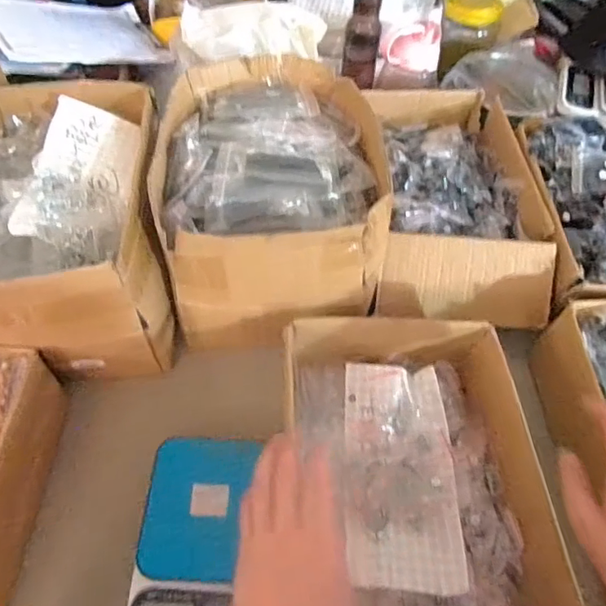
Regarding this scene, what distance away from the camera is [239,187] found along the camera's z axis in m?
0.572

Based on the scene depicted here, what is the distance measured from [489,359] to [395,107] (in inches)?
20.48

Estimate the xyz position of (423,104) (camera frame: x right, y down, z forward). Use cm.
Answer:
(21.8, -36.5, 86.6)

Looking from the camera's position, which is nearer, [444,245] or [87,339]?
[87,339]

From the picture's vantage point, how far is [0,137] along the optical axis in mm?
614

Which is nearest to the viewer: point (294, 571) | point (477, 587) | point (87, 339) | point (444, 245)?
point (294, 571)

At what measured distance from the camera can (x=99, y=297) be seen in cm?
57.5

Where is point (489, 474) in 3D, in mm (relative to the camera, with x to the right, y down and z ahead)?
(207, 187, 587)

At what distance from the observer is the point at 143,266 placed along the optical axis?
539mm

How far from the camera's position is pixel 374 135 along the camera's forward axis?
0.607 metres

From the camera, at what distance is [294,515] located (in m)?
0.410

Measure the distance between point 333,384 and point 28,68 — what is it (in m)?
0.681

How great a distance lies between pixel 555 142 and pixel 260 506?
656 millimetres

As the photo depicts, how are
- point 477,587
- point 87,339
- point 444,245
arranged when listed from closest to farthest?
point 477,587
point 87,339
point 444,245

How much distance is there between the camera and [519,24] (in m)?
1.079

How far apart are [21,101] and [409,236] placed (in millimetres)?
565

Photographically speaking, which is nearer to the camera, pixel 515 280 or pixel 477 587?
pixel 477 587

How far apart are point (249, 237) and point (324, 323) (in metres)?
0.147

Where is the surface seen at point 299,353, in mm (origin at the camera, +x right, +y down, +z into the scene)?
(-6, 55, 590)

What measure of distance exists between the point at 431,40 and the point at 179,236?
64.0 cm

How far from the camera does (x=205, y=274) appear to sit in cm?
53.9

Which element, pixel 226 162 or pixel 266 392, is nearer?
pixel 226 162

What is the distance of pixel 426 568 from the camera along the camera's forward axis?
1.749ft
